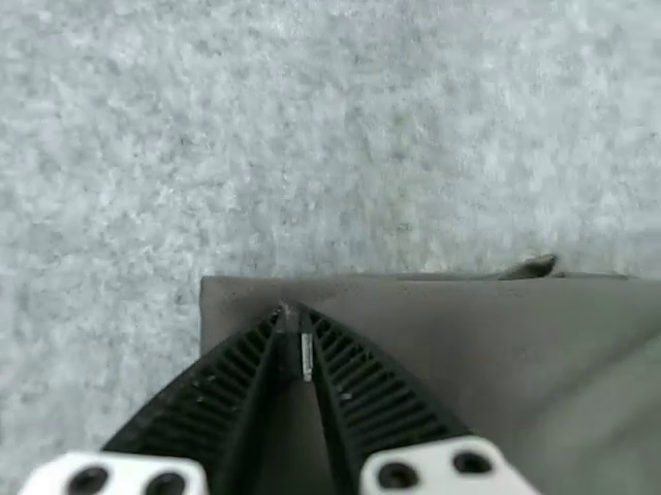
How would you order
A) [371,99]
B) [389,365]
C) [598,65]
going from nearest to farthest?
[389,365], [371,99], [598,65]

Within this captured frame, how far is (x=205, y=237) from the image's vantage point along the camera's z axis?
4.92 inches

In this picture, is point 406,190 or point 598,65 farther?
point 598,65

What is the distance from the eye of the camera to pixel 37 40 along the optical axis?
0.390 ft

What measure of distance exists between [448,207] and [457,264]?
0.018 meters

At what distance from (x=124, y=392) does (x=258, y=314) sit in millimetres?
38

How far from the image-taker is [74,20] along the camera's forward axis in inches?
4.79

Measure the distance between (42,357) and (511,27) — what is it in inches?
6.68

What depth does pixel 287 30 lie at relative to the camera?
13.6 cm

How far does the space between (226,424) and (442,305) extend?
0.076 m

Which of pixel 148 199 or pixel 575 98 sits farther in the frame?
pixel 575 98

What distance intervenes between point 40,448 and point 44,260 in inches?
1.75

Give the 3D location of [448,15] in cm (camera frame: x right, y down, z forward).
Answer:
(4.2, -7.2, 15.1)

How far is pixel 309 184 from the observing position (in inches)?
5.25

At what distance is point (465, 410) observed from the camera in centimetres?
13.9

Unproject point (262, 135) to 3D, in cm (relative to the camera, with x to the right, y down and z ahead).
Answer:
(-1.6, -2.9, 13.1)

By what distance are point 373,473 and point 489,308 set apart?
8.3cm

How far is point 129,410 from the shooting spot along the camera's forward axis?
11.7 centimetres

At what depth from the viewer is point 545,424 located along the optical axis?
145mm

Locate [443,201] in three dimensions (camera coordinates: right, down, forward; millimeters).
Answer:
(38, -12, 144)

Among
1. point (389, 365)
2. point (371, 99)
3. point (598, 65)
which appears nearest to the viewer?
point (389, 365)

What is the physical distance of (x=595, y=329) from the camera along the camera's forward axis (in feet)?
0.494
